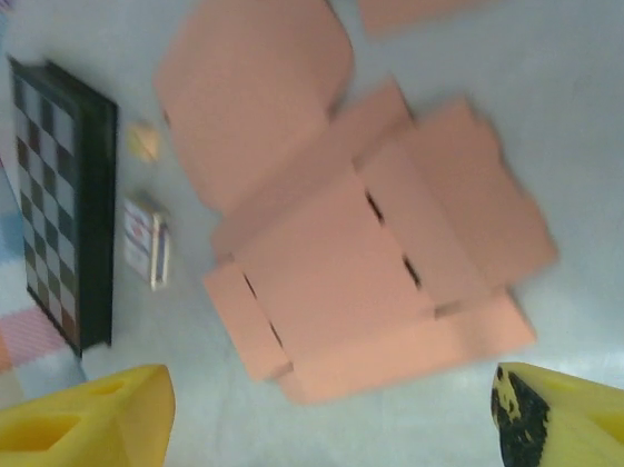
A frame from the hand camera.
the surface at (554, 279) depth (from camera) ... 223 millimetres
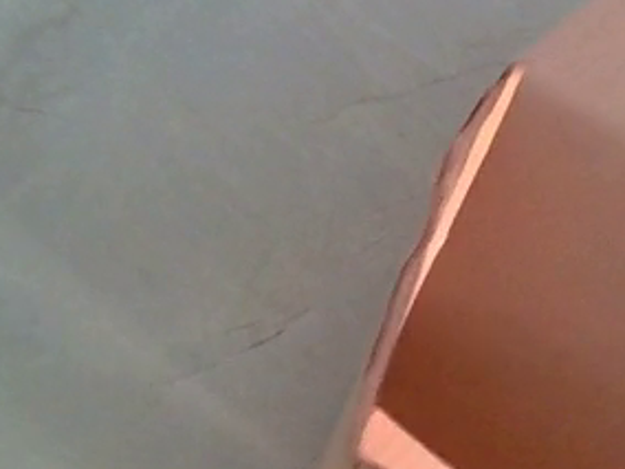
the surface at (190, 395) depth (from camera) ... 175 millimetres
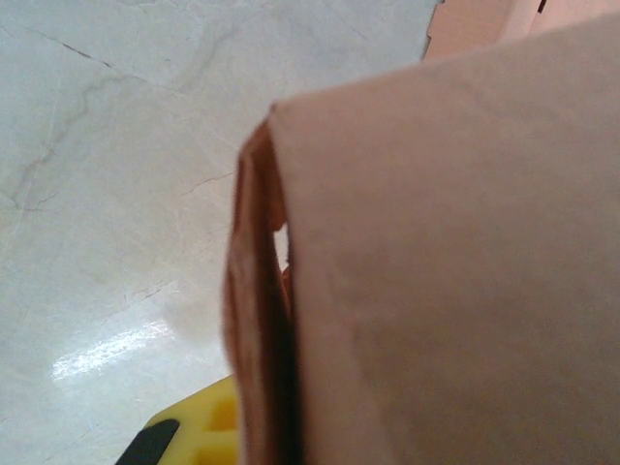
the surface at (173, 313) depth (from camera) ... 208 millimetres
